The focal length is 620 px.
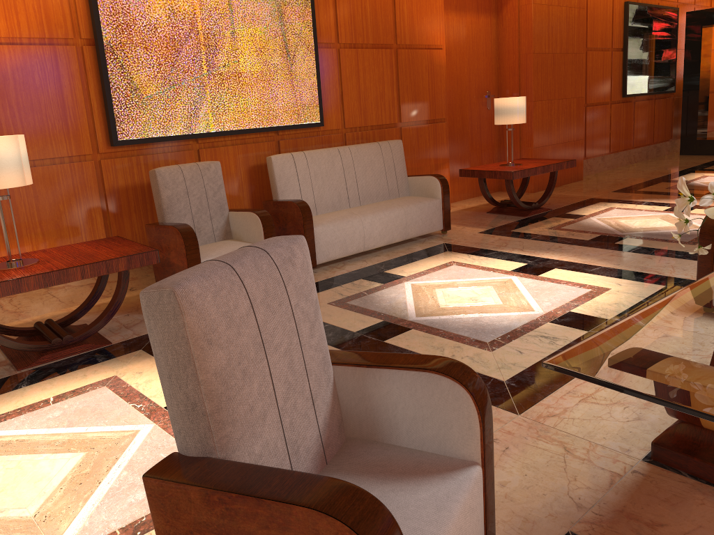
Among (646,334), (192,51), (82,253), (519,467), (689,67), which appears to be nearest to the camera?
(646,334)

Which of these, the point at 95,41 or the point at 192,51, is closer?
the point at 95,41

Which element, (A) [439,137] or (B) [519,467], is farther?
(A) [439,137]

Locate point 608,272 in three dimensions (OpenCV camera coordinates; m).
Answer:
(1.82, 0.21, 4.48)

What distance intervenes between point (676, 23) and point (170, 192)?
10.1 metres

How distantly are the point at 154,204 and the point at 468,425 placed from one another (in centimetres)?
379

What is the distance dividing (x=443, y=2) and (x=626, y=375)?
5903mm

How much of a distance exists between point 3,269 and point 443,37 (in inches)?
203

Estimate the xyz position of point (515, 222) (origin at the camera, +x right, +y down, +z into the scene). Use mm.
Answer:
(1649, -211, 6421)

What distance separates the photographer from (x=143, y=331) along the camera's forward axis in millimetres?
3911

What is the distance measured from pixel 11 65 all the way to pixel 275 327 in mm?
3549

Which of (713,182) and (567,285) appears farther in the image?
(567,285)

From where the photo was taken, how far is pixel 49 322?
3861 millimetres

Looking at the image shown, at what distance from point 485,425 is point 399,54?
5.39 meters

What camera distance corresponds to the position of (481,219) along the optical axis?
6.73 meters

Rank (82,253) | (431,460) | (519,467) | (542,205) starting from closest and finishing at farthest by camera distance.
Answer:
1. (431,460)
2. (519,467)
3. (82,253)
4. (542,205)

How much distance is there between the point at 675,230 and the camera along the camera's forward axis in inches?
219

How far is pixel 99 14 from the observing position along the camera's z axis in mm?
4333

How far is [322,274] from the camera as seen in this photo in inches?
194

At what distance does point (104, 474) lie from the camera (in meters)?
2.35

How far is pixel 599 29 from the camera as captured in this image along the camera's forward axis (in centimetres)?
919

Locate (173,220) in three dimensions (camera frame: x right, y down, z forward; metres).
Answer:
(-1.32, -0.16, 4.43)

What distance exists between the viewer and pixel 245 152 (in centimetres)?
533
